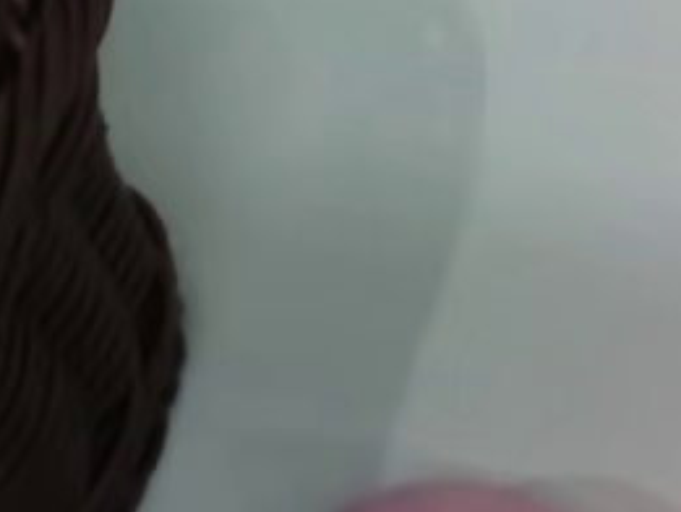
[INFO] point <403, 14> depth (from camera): 317 mm
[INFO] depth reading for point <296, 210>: 306 mm
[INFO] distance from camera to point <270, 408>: 289 mm
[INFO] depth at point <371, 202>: 299 mm
